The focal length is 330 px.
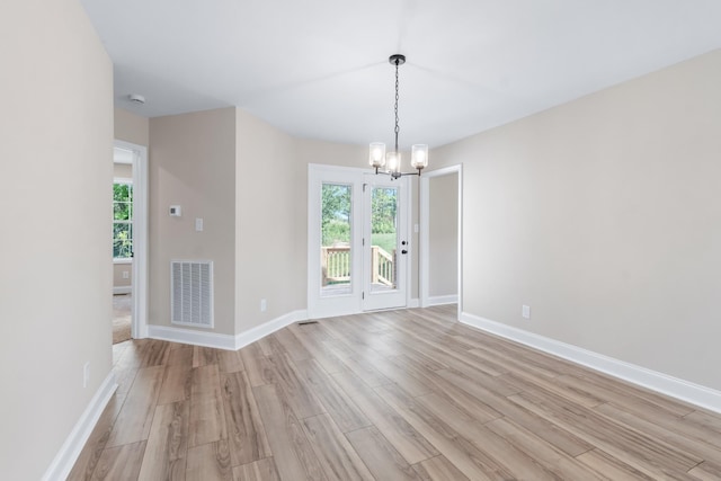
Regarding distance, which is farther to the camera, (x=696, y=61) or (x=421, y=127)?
(x=421, y=127)

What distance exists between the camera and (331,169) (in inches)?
191

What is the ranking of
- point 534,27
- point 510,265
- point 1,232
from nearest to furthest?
point 1,232, point 534,27, point 510,265

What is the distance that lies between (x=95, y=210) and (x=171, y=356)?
5.55ft

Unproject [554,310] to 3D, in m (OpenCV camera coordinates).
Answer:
(1.99, 0.72, 3.42)

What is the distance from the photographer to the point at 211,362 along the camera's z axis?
10.4 feet

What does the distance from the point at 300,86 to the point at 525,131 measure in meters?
2.50

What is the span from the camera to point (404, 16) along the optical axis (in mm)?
2018

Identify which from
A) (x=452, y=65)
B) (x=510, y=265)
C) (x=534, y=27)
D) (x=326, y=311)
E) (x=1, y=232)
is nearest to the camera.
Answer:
(x=1, y=232)

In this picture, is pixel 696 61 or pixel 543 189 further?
pixel 543 189

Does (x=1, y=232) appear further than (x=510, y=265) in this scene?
No

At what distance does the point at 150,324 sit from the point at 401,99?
3687mm

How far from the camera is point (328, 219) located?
4867 millimetres

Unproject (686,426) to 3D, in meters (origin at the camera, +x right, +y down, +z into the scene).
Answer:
(2.10, 1.20, 2.15)

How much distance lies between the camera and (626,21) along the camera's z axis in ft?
6.73

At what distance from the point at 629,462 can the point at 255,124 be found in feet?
13.7

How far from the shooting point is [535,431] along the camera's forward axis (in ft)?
6.82

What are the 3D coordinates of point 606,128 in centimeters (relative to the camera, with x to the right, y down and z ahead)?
(220, -100, 298)

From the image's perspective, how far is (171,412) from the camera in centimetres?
228

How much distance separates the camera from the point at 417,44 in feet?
7.60

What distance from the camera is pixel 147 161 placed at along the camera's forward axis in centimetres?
376

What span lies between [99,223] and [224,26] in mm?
1600

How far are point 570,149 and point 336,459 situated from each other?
3.37 metres
